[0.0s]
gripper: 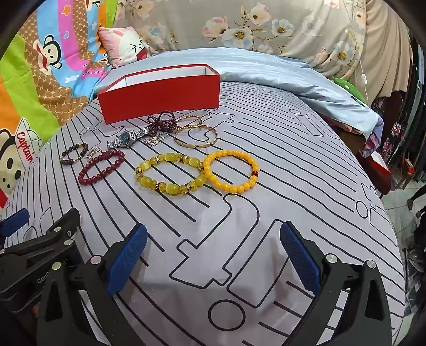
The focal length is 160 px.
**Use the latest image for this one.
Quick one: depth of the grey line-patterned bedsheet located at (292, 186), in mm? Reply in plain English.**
Somewhere near 164mm.

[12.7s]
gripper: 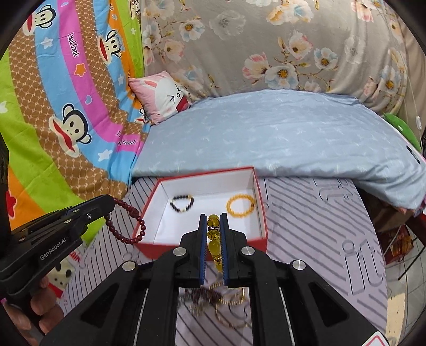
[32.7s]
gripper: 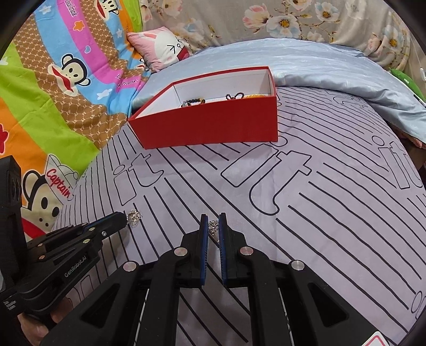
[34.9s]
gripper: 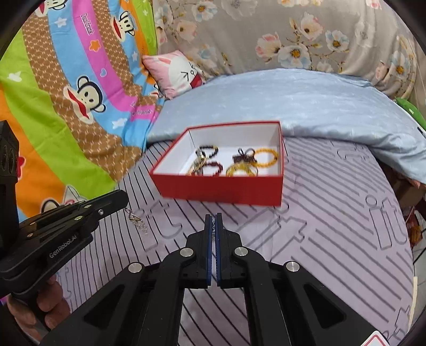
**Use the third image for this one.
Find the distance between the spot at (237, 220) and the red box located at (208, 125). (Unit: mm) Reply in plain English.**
It's about 130mm.

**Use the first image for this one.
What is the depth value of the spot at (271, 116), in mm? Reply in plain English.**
About 276mm.

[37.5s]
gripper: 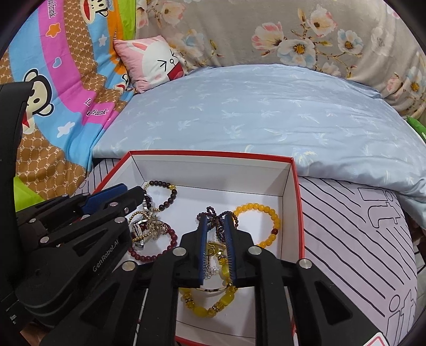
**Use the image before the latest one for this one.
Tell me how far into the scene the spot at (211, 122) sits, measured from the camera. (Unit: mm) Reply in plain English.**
I'd say 466mm.

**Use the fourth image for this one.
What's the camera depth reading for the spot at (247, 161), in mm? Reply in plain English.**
Roughly 337mm.

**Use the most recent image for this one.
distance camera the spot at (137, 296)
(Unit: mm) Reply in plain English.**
The depth is 55mm.

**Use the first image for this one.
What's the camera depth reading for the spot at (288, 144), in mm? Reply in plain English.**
Somewhere near 216mm.

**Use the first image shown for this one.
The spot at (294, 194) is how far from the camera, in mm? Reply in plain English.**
Its depth is about 158mm.

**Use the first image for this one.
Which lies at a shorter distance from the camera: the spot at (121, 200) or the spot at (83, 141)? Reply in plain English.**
Going with the spot at (121, 200).

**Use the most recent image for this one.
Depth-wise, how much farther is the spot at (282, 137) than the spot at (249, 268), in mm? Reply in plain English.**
183mm behind.

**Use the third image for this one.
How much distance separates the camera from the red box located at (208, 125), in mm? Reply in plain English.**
Around 214mm.

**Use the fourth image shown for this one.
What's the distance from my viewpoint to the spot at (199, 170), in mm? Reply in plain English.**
I'd estimate 352mm.

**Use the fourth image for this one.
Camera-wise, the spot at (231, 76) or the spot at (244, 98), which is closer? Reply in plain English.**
It looks like the spot at (244, 98) is nearer.

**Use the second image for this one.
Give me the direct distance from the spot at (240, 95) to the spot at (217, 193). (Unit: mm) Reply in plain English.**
Estimated: 841mm.

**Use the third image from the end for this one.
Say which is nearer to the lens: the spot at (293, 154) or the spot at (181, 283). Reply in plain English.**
The spot at (181, 283) is closer.

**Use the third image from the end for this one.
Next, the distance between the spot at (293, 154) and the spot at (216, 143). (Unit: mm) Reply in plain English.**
Around 110mm.

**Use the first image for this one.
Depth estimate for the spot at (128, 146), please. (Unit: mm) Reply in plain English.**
Around 213mm.

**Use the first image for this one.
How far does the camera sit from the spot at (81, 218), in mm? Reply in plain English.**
It's about 131mm away.

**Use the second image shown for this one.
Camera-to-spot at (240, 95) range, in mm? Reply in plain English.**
Maybe 982mm.

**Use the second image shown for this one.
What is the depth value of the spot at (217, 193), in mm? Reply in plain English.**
Somewhere near 405mm.

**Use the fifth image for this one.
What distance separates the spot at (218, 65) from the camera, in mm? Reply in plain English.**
Its depth is about 810mm.

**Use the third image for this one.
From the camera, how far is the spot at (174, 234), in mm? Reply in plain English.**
162mm.

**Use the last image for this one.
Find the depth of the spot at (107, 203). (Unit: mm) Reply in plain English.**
That's 105mm.

